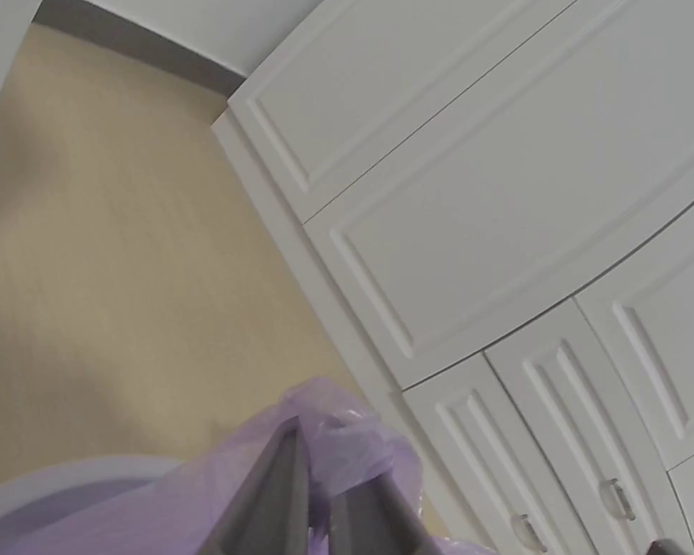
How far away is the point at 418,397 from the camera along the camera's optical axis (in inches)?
27.78

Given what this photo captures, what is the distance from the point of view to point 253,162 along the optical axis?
83.3 centimetres

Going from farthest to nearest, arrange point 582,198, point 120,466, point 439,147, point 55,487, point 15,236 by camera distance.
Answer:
point 439,147, point 582,198, point 15,236, point 120,466, point 55,487

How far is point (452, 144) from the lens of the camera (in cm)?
63.4

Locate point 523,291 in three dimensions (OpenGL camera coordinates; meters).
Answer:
(0.305, -0.028, -0.611)

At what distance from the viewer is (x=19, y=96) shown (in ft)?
1.334

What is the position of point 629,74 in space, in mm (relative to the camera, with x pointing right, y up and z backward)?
(496, 328, -491)

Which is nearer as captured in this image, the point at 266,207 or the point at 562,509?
the point at 562,509

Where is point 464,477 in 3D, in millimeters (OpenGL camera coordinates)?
(236, -400, -685)

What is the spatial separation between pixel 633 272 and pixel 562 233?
0.138 m

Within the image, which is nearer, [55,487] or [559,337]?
[55,487]

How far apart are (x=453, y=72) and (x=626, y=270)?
0.464 meters

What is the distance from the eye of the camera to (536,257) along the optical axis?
59.7cm

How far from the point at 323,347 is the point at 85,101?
0.676 m

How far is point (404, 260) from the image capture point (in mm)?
697

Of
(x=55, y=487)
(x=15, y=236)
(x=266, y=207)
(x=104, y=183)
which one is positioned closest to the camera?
(x=55, y=487)

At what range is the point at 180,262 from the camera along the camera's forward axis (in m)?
0.554

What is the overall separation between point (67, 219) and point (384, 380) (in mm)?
627

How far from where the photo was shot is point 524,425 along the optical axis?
62.8 cm

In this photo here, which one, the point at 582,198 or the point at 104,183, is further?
the point at 582,198

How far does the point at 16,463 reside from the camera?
24.0 cm

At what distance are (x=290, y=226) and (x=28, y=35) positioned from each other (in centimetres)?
69.5

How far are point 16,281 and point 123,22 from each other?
682 millimetres
